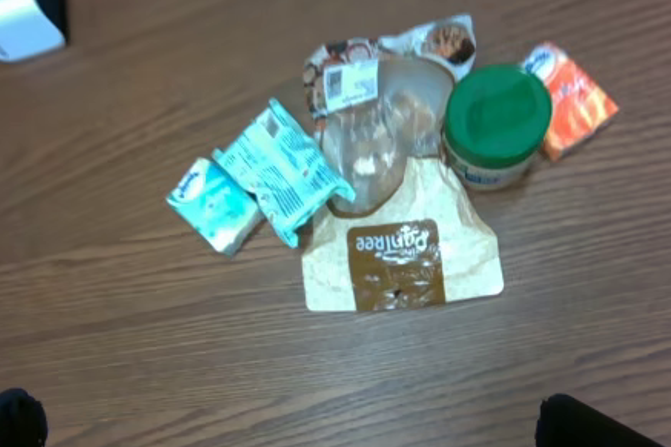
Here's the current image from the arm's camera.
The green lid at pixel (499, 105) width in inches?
My estimate is 2.5 inches.
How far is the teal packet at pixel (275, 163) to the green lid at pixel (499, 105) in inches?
Best guess: 7.1 inches.
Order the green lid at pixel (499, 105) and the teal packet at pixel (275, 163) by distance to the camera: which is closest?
Going with the green lid.
